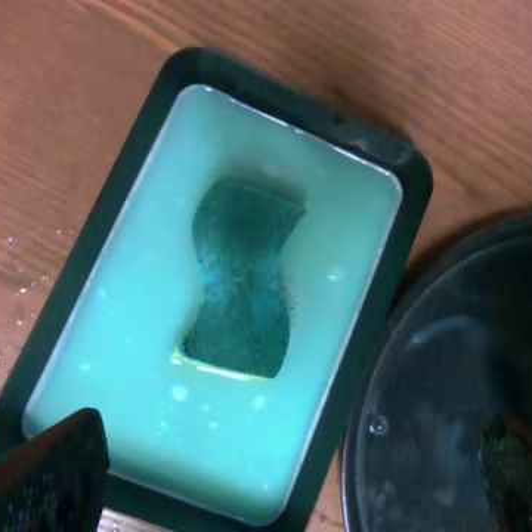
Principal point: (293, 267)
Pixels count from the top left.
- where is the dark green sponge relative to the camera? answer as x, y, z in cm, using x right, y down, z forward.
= (-3.0, -3.2, 30.6)
